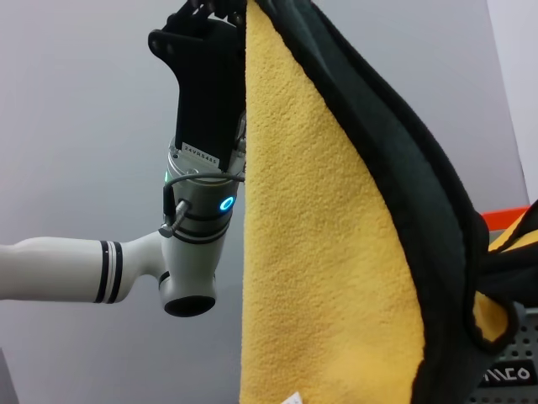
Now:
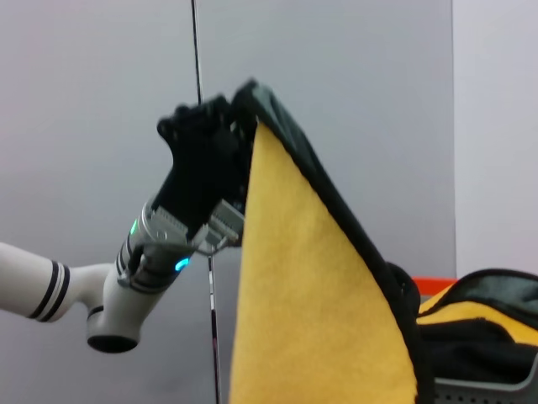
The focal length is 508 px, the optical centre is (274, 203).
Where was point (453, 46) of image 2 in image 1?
out of view
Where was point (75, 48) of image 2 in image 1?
[86, 51]
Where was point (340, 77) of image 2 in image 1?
[360, 17]
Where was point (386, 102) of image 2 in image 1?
[415, 32]
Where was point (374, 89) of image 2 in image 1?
[400, 22]
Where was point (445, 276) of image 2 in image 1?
[518, 205]
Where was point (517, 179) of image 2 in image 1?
out of view
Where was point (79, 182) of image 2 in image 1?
[118, 182]
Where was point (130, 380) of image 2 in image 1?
[208, 368]
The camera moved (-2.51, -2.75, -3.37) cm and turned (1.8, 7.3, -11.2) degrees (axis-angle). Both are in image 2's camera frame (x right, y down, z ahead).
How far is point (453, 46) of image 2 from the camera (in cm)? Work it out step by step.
Same point in image 1: out of view, so can't triangulate
Estimated depth ≈ 79.0 cm
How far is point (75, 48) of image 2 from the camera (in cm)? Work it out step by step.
Same point in image 1: (86, 51)
Lens distortion: small
With the camera's turn undone = (86, 51) rotated by (-1.8, -7.3, 11.2) degrees = (45, 19)
Shift in x = 45 − 75 = -30 px
Pixels from centre = 45 − 274 = -229 px
Depth = (focal length × move right − pixels from centre × move ahead) / shift = (508 × (-2.51) − (-229) × (-3.37)) / (-30) = (-1275.08 − 771.73) / (-30) = -2046.81 / (-30) = 68.2 cm
